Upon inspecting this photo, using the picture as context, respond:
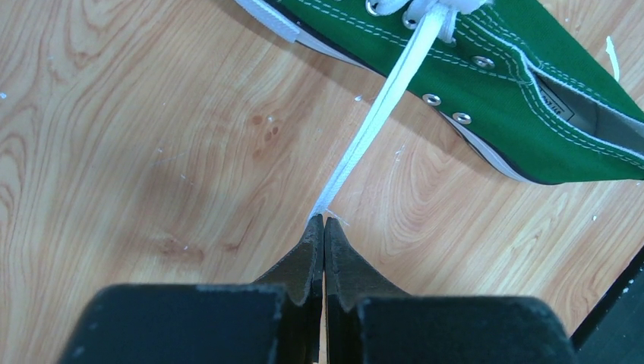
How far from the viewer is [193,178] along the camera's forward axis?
187 millimetres

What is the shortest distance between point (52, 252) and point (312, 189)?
0.507 feet

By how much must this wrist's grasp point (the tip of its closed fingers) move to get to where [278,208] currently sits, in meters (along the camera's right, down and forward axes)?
(-0.028, -0.003, 0.048)

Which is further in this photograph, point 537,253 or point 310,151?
point 537,253

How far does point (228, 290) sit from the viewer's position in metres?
0.03

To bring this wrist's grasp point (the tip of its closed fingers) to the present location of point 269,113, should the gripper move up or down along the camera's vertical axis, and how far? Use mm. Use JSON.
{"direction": "up", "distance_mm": 58}

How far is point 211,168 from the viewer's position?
0.615ft

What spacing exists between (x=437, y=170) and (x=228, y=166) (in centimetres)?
12.6

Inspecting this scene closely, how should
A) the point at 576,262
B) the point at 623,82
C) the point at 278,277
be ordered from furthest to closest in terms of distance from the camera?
the point at 576,262, the point at 623,82, the point at 278,277

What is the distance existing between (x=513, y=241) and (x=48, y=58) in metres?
0.29

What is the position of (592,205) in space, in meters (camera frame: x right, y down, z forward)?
(0.183, 0.014, 0.224)

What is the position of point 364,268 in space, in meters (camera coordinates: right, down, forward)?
(0.010, 0.023, 0.090)

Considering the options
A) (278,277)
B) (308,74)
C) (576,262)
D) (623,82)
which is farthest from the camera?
(576,262)

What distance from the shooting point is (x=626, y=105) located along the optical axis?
5.84 inches

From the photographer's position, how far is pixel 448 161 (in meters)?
0.20

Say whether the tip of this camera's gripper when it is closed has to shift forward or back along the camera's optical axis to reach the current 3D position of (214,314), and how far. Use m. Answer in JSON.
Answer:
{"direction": "back", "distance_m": 0.117}

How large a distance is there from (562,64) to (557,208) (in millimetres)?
115

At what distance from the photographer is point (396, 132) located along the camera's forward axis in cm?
19.5

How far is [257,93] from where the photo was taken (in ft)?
0.59

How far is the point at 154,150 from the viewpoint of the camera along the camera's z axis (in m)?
0.18

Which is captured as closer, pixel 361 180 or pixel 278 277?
pixel 278 277

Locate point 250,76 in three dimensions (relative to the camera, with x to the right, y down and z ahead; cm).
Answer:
(-4.2, -5.9, 17.8)

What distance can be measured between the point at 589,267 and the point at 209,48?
0.29 meters

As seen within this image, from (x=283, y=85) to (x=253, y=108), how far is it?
0.02 metres

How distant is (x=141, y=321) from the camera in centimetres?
3.2

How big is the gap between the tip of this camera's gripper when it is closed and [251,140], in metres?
0.07
